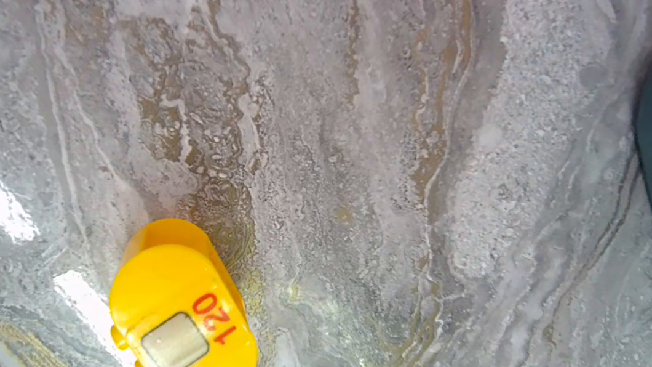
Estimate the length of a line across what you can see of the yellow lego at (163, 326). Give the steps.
Actual size ~ 4.3 cm
Edge pixels: (124, 348), (234, 287)
Size in the image = sqrt((234 - 124)**2 + (348 - 287)**2) = 126 px
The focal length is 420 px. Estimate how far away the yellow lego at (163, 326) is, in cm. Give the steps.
Distance from the camera = focal length * actual size / size in the image = 420 * 4.3 / 126 = 14.3 cm
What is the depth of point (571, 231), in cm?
20.9
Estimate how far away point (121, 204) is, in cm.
16.3
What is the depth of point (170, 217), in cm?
16.7
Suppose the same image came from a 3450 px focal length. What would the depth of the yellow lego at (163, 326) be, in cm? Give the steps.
Distance from the camera = focal length * actual size / size in the image = 3450 * 4.3 / 126 = 117.7 cm
